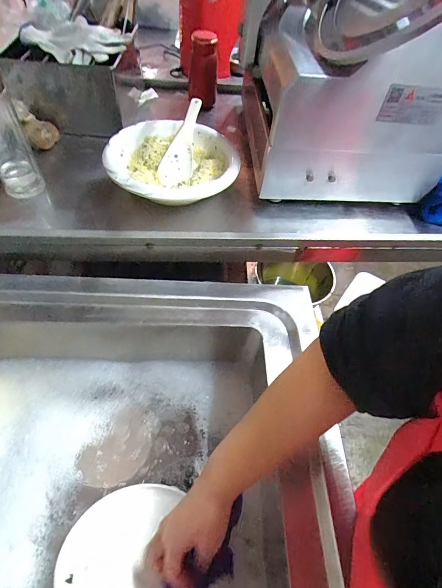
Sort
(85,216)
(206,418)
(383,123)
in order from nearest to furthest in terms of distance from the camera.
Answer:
(383,123), (206,418), (85,216)

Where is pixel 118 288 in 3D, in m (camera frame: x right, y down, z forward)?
(-0.168, -0.009, 0.558)

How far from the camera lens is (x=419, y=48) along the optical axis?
41.1 centimetres

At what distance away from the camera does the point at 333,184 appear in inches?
24.23

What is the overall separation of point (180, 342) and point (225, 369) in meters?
0.10

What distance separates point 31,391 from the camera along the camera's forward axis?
0.60 metres

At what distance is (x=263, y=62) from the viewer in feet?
2.10

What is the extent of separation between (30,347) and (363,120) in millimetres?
662

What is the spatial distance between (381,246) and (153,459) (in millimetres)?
536

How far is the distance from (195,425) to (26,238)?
418 mm

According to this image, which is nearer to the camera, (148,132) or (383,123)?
(383,123)

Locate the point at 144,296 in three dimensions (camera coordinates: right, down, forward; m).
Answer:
(-0.126, 0.004, 0.560)

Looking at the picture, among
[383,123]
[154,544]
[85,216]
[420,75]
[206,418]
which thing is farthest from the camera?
[85,216]

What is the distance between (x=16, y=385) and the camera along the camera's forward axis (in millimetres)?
607

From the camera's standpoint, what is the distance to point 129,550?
44.6cm

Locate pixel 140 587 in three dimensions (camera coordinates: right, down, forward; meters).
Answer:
(-0.098, 0.357, 0.413)

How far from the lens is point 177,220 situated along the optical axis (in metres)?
0.67

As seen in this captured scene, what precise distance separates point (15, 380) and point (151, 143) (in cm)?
50.8

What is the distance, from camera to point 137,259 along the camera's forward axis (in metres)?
0.58

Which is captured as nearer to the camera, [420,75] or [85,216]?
[420,75]

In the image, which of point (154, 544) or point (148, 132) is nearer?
point (154, 544)

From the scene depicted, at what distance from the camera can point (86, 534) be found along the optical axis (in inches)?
18.08

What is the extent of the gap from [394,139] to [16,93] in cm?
69.9
